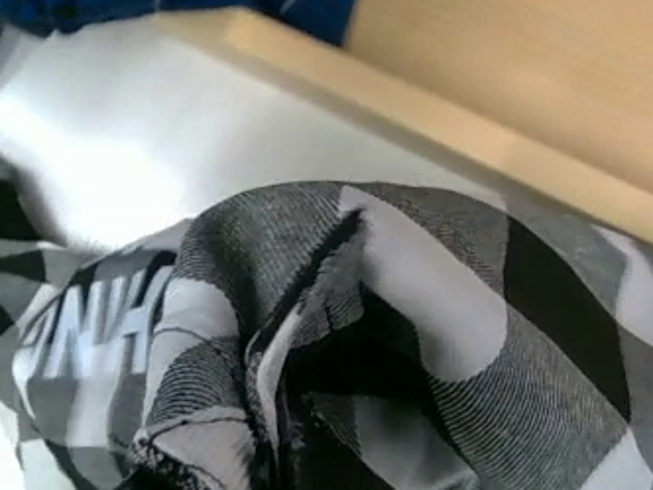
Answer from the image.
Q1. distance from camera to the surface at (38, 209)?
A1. About 39.6 cm

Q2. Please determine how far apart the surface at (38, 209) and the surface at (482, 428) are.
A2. About 30.8 cm

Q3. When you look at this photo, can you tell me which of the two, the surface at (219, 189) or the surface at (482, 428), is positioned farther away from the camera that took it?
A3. The surface at (219, 189)

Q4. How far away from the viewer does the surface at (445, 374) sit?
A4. About 15.0 cm

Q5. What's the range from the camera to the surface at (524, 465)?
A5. About 15.5 cm

